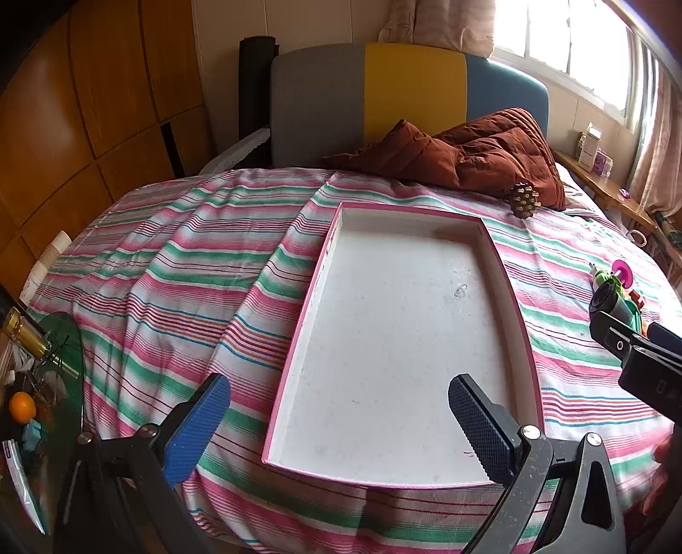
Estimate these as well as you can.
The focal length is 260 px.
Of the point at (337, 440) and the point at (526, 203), the point at (526, 203) is higher.
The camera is 8 inches above the bed.
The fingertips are 3 inches off the bed.
